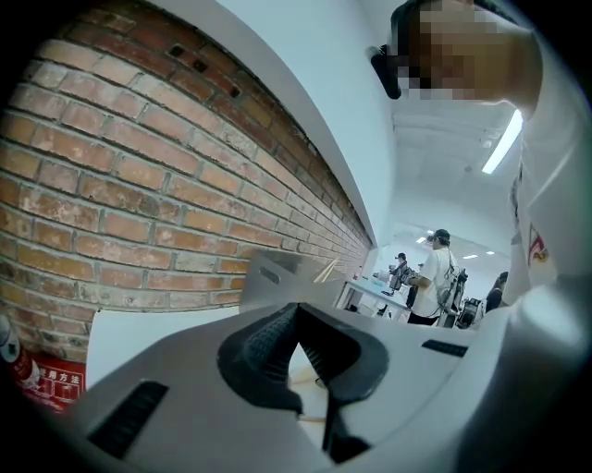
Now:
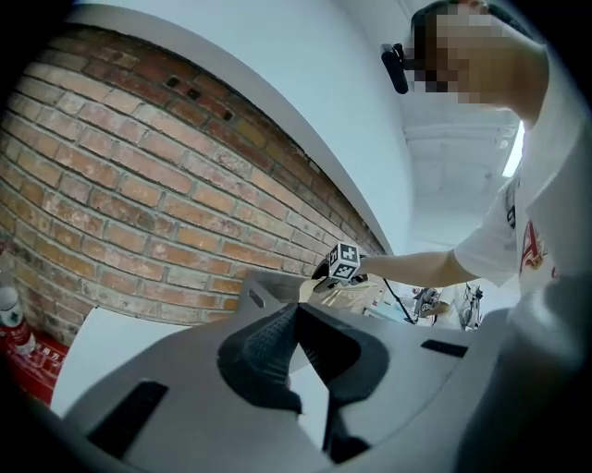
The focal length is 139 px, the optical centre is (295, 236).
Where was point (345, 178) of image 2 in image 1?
[341, 163]
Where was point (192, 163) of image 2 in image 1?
[198, 141]
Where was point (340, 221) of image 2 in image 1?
[331, 201]
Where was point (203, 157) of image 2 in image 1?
[210, 135]
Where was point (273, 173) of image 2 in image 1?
[276, 154]
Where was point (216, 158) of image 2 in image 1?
[223, 137]
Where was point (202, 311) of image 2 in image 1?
[210, 294]
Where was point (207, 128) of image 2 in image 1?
[214, 105]
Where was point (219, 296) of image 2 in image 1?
[227, 276]
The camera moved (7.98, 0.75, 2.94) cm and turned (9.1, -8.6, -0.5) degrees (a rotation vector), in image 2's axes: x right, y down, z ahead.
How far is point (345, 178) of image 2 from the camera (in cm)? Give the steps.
Match in image 1: (341, 163)
Lens distortion: too large to triangulate
Depth ~ 51.7 cm
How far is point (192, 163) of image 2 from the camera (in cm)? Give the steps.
Match in image 1: (198, 141)
Lens distortion: too large to triangulate
Depth ~ 28.4 cm
